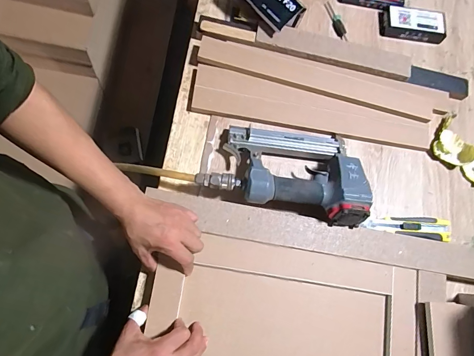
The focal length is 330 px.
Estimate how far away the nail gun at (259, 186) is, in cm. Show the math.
Opposite edges: (198, 174), (368, 217)
Physical size across the view ~ 27.3 cm
Apparent size = sqrt((368 - 198)**2 + (217 - 174)**2) = 175 px
Distance = focal length * physical size / apparent size = 330 * 27.3 / 175 = 51.5 cm
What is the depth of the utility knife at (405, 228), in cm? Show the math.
Opposite edges: (366, 220), (450, 234)
Physical size across the view ~ 13.9 cm
Apparent size = sqrt((450 - 366)**2 + (234 - 220)**2) = 85 px
Distance = focal length * physical size / apparent size = 330 * 13.9 / 85 = 54.0 cm
